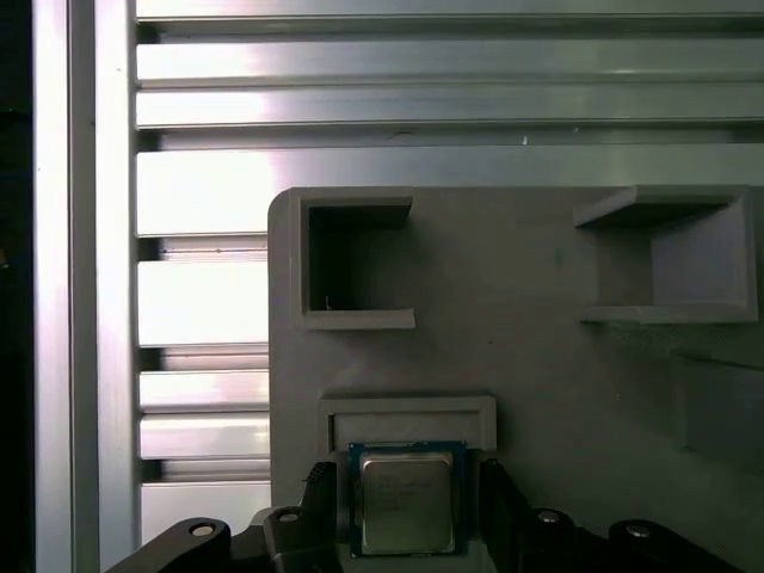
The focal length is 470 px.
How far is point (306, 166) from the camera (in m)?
0.172
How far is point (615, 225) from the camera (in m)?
0.159
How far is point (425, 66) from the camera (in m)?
0.174
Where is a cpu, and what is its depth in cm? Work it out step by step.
Position in the image: (404, 503)
Opposite edges: (354, 499), (466, 498)
Size in the image = √((466 − 354)² + (499 − 498)²) = 112 px
Actual size ≈ 3.6 cm
Depth = focal length × actual size / size in the image = 470 × 3.6 / 112 = 15.1 cm
